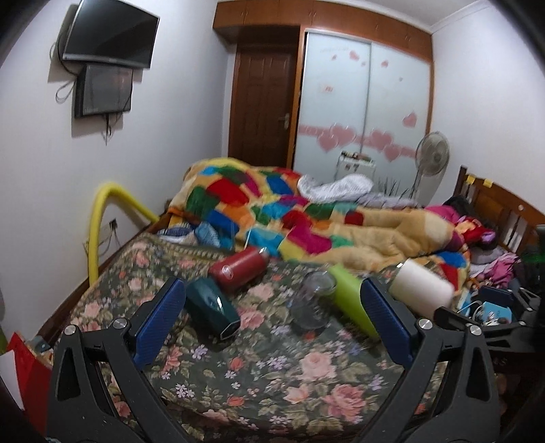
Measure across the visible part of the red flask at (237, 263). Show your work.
True size ~ 5.9 cm
Endpoints: (233, 254), (247, 282)
Size in the image = sqrt((247 - 233)**2 + (282 - 254)**2) = 31 px
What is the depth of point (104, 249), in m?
1.01
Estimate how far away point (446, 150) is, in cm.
135.6
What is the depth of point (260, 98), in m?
2.49
